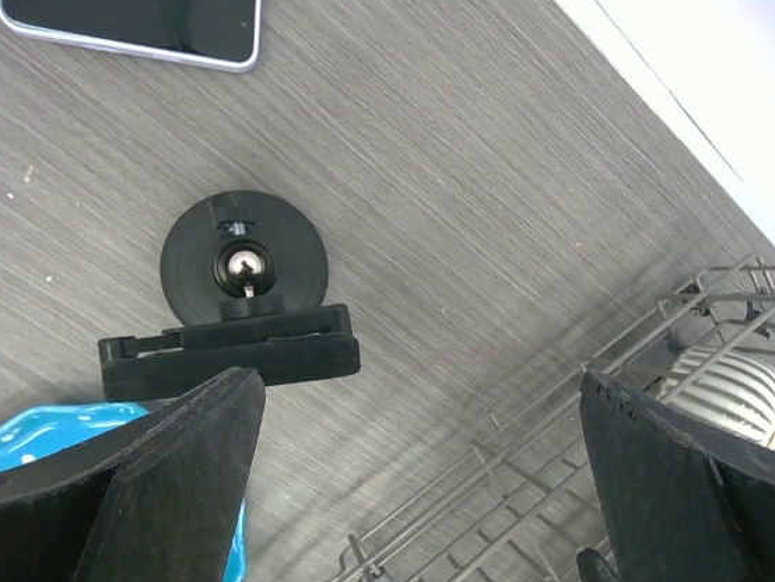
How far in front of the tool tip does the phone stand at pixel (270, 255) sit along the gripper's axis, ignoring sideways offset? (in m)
0.197 meters
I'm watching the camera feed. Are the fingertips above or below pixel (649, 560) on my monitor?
Above
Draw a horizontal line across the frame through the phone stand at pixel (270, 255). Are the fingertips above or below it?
Below
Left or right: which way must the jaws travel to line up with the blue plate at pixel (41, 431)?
Left
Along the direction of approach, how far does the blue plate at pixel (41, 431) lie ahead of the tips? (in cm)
8.8 centimeters
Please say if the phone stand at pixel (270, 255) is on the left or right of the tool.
Left
